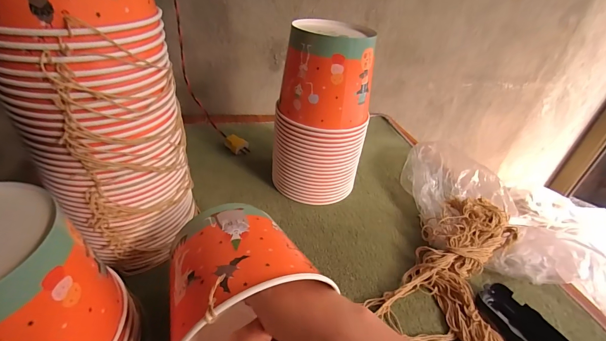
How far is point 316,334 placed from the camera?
0.861 ft

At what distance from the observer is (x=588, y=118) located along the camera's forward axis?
3.964ft

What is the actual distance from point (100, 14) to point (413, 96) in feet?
2.84

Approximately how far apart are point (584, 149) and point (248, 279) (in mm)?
1598

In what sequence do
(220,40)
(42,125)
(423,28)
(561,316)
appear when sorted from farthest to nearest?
(423,28) → (220,40) → (561,316) → (42,125)

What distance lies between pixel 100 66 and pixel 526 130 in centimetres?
137.8

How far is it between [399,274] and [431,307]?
58mm

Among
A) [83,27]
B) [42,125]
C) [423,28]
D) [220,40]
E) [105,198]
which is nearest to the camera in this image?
[83,27]

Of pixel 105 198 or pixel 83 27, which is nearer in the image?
pixel 83 27

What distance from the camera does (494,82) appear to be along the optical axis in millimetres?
988

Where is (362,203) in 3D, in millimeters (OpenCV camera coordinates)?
(111, 62, 570)

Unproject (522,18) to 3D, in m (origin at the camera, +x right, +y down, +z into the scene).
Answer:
(0.639, -0.443, 0.886)

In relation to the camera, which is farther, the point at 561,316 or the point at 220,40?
the point at 220,40

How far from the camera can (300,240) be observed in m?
0.49

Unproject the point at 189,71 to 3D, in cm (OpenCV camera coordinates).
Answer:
(-27.6, -24.1, 74.1)

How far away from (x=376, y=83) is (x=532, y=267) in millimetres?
608

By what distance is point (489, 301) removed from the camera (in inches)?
16.25

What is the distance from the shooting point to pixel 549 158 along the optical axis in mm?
1294

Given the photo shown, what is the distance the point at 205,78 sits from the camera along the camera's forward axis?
2.499ft

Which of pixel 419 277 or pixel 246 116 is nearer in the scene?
pixel 419 277

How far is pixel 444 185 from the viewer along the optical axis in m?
0.60

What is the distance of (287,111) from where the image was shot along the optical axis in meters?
0.49

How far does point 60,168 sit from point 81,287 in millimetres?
133
